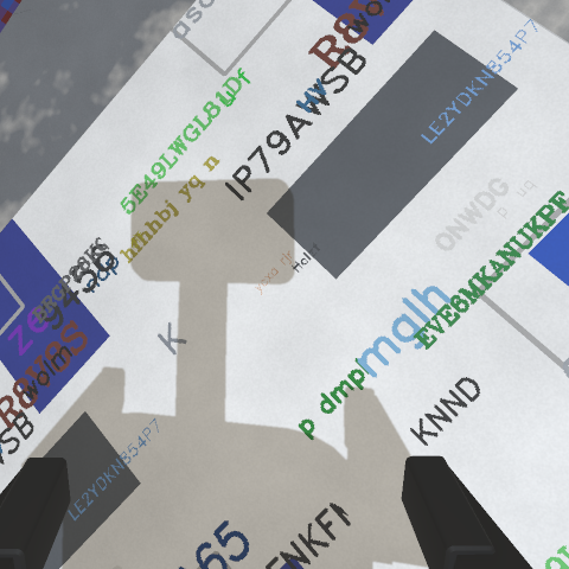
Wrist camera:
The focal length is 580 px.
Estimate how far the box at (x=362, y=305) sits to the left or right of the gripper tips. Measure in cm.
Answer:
right: 3.7
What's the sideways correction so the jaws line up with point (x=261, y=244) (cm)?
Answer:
right: 0.8
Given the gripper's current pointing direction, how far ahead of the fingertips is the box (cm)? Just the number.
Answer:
6.4
